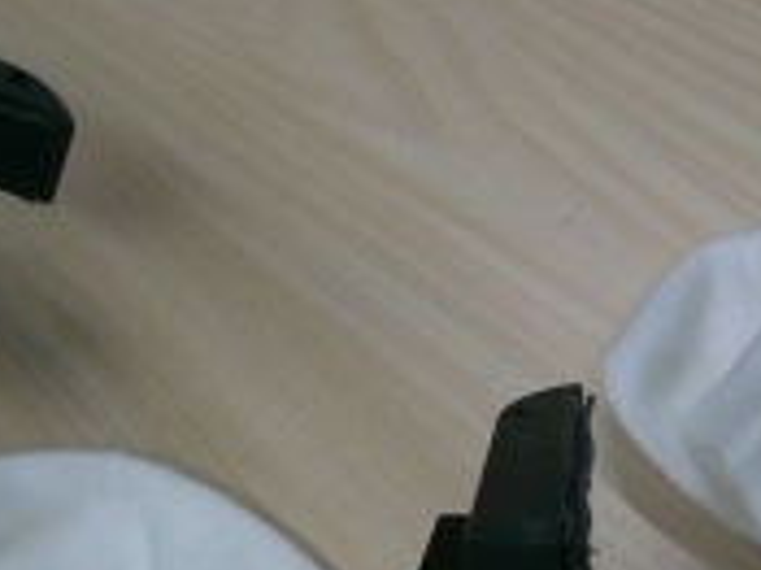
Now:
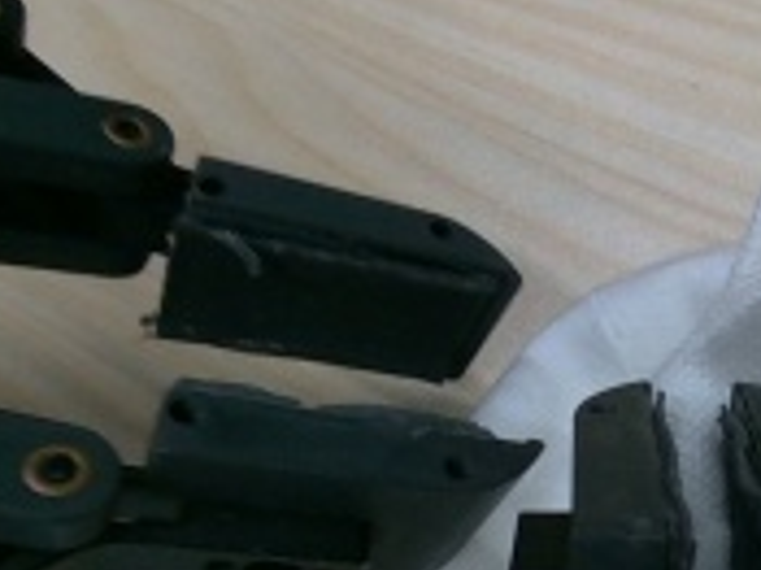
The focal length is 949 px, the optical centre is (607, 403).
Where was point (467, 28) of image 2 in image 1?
[656, 70]
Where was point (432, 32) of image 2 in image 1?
[627, 68]
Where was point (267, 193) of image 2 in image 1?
moved
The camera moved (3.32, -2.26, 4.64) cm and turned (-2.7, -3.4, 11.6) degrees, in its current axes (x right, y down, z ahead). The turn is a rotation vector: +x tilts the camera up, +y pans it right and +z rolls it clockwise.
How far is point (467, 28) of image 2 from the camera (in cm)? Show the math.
Same point in image 1: (656, 70)
Lens distortion: small
With the camera's turn undone = (656, 70) rotated by (2.7, 3.4, -11.6) degrees = (640, 9)
Shift in x = 640 - 467 = 173 px
Pixels from centre = 640 - 607 = 33 px
Depth = (focal length × move right - pixels from centre × move ahead) / shift = (949 × 3.32 - 33 × 4.64) / 173 = (3150.68 - 153.12) / 173 = 2997.56 / 173 = 17.3 cm
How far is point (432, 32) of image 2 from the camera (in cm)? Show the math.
Same point in image 1: (627, 68)
Lens distortion: small
With the camera's turn undone = (627, 68) rotated by (2.7, 3.4, -11.6) degrees = (610, 14)
Shift in x = 610 - 432 = 178 px
Pixels from centre = 610 - 607 = 3 px
Depth = (focal length × move right - pixels from centre × move ahead) / shift = (949 × 3.32 - 3 × 4.64) / 178 = (3150.68 - 13.92) / 178 = 3136.76 / 178 = 17.6 cm
